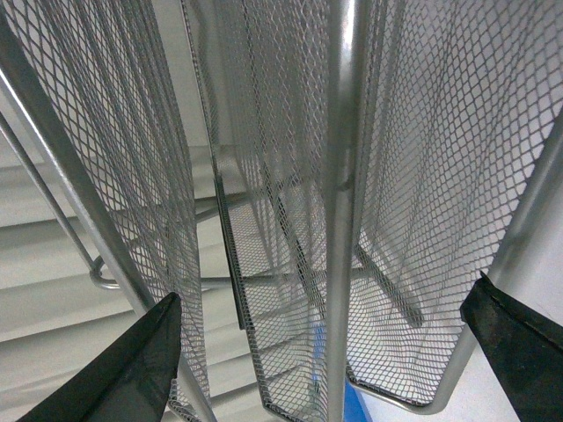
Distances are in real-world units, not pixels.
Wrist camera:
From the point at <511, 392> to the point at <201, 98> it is 37.2 centimeters.
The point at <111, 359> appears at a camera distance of 7.2 centimeters.
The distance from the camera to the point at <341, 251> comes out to 8.8 centimeters.
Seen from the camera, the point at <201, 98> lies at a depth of 38.2 centimeters.
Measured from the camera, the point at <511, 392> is 8.4 centimeters away.
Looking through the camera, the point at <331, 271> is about 9.3 centimeters away.
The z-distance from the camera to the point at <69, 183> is 8.2 centimeters.
